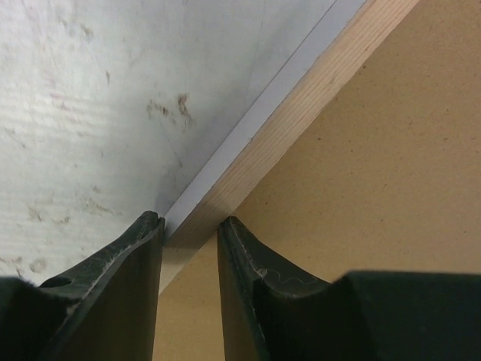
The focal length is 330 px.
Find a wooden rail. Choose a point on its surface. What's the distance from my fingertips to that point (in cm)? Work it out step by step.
Where the fingertips would meet: at (189, 217), depth ≈ 14.9 cm
Wooden rail: at (310, 93), depth ≈ 11.7 cm
Ahead = object depth − fingertip depth = 11.7 − 14.9 = -3.2 cm
Right of the fingertips ≈ 4.4 cm
Down from the fingertips ≈ -4.8 cm
Distance = √(ahead² + right² + down²) = √((-3.2)² + 4.4² + (-4.8)²) = 7.3 cm
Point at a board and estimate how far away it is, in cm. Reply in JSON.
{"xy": [410, 169], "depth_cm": 14.6}
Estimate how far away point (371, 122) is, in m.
0.13
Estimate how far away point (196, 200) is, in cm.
13.6
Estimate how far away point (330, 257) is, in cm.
17.1
